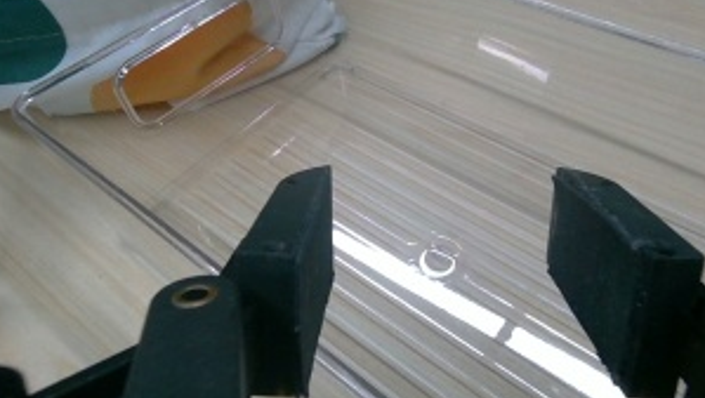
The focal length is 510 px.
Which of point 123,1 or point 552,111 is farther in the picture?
point 552,111

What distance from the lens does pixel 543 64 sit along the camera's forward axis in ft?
0.936

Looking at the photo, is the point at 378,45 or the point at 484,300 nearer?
the point at 484,300

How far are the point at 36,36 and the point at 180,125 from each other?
7.6 centimetres

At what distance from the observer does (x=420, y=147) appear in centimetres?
25.5

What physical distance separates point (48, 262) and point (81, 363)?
0.057 meters

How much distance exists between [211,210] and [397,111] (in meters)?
0.108

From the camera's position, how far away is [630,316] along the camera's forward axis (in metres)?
0.071

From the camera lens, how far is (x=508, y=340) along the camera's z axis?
0.619 ft

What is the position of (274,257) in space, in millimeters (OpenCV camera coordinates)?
(-11, 8, 73)

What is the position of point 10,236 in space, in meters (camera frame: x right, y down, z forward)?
(-0.157, 0.017, 0.250)

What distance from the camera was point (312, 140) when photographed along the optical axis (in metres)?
0.267

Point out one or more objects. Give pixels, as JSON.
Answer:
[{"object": "clear plastic tray", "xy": [170, 229]}]

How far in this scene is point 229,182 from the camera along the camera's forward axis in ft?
0.840

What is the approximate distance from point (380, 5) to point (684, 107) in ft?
0.649

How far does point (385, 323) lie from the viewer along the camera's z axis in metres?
0.200

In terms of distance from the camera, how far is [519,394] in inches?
6.95

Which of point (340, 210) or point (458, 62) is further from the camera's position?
point (458, 62)
